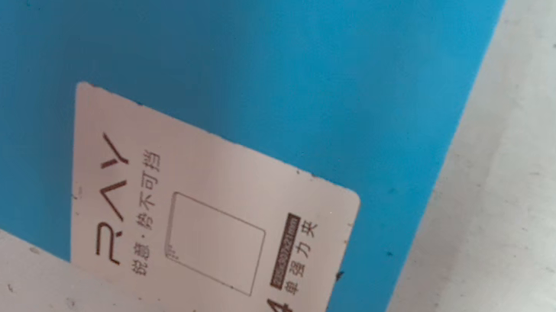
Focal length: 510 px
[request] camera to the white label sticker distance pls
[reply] 13.4 cm from the camera.
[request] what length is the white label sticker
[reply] Estimated 7.9 cm.
